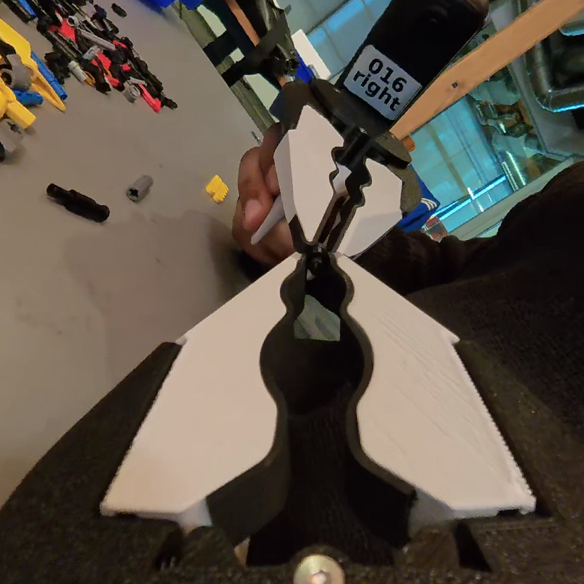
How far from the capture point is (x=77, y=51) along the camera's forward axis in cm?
26.2

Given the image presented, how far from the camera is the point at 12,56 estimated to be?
194 millimetres

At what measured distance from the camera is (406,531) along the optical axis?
0.068 metres

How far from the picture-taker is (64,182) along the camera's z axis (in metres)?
0.187

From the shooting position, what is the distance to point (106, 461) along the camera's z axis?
0.072 meters

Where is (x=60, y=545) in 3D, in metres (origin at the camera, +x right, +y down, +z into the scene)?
(-0.030, 0.034, 0.061)

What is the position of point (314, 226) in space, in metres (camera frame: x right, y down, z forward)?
(0.010, -0.023, 0.161)

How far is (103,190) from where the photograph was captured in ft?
0.687

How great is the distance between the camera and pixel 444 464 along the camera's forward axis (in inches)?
2.65

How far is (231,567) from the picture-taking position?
0.184 ft

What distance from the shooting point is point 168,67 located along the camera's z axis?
0.434m
